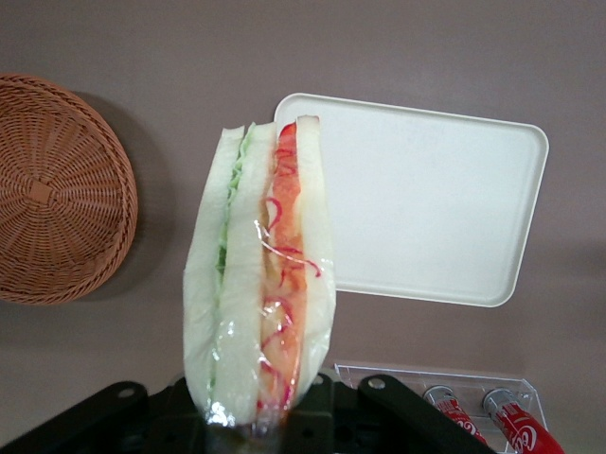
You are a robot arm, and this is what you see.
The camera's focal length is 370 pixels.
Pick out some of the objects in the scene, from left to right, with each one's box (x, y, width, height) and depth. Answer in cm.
- brown wicker basket: [0, 74, 137, 231]; 50.4 cm
- white rectangular tray: [275, 94, 273, 212]; 52.6 cm
- clear plastic container: [334, 363, 212, 91]; 58.5 cm
- red soda can: [423, 385, 64, 60]; 57.0 cm
- red soda can: [482, 388, 82, 66]; 50.2 cm

